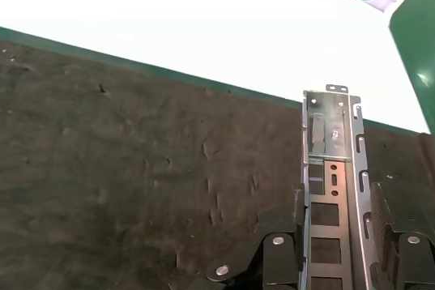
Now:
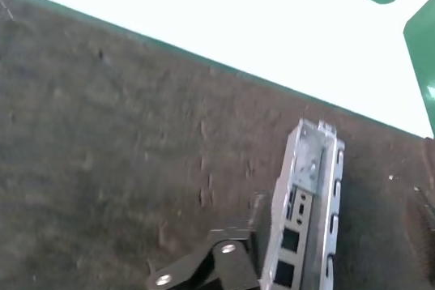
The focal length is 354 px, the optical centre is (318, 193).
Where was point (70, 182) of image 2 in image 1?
[87, 217]
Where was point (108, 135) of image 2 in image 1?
[117, 167]
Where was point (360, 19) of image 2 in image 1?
[346, 16]
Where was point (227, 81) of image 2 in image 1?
[224, 100]
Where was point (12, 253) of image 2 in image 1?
out of view
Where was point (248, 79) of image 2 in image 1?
[244, 96]
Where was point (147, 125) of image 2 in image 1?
[153, 153]
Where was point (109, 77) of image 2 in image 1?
[112, 110]
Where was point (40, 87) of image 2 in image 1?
[49, 128]
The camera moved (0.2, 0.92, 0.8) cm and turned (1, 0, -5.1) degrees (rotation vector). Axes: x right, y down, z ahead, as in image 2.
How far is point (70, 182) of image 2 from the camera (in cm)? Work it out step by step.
Same point in image 1: (87, 217)
Lens distortion: small
Without the rotation = (87, 217) rotated by (-1, 0, 5.1) degrees = (85, 203)
Disparity in y = 203 - 182 = 21 px
Pixels from centre = 203 - 193 = 10 px
Depth = (focal length × move down - pixels from centre × move ahead) / disparity = (354 × 0.92 - 10 × 0.8) / 21 = (325.68 - 8) / 21 = 317.68 / 21 = 15.1 cm
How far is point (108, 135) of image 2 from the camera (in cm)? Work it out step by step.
Same point in image 1: (117, 167)
Lens distortion: small
Without the rotation = (117, 167) rotated by (-1, 0, 5.1) degrees = (120, 155)
Disparity in y = 155 - 135 = 20 px
Pixels from centre = 155 - 193 = -38 px
Depth = (focal length × move down - pixels from centre × move ahead) / disparity = (354 × 0.92 - (-38) × 0.8) / 20 = (325.68 - (-30.4)) / 20 = 356.08 / 20 = 17.8 cm
